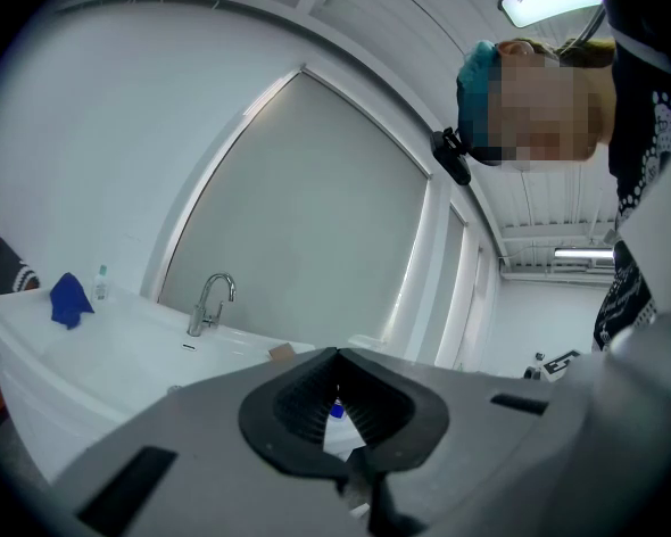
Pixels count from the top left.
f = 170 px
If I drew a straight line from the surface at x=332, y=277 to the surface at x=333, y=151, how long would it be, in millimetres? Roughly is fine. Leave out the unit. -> 851
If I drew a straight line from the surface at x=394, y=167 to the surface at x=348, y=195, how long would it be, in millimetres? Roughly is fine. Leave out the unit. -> 636
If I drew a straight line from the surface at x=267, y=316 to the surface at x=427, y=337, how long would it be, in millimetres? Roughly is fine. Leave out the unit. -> 1638
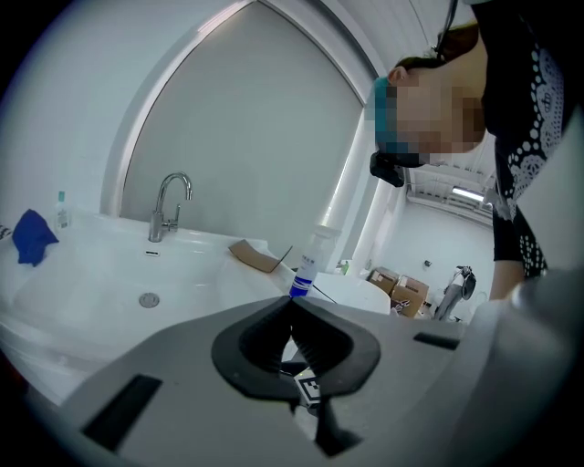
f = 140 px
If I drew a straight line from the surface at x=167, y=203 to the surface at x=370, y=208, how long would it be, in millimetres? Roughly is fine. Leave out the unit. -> 2485
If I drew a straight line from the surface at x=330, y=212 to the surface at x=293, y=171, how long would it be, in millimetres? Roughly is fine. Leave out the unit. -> 653
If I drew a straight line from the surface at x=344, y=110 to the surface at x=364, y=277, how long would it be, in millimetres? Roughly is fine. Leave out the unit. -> 2646
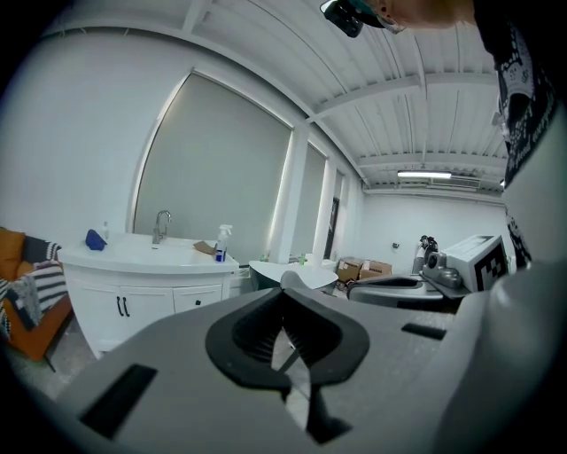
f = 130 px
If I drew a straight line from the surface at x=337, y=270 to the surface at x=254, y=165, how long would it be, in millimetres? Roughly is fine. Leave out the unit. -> 2717
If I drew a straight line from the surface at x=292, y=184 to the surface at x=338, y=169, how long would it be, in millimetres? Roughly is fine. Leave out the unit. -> 1929
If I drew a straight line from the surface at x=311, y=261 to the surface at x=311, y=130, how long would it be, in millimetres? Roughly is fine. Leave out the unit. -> 2277
